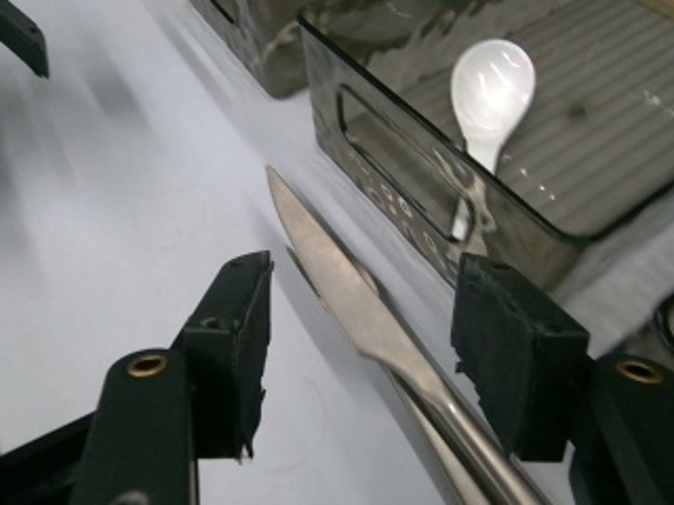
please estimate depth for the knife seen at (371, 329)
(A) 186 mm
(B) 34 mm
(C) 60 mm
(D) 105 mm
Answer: A
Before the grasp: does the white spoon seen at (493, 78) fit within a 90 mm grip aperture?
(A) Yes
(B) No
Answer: A
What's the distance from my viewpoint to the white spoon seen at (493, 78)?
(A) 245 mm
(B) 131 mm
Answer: A
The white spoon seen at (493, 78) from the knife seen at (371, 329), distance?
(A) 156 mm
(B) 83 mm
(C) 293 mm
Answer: A
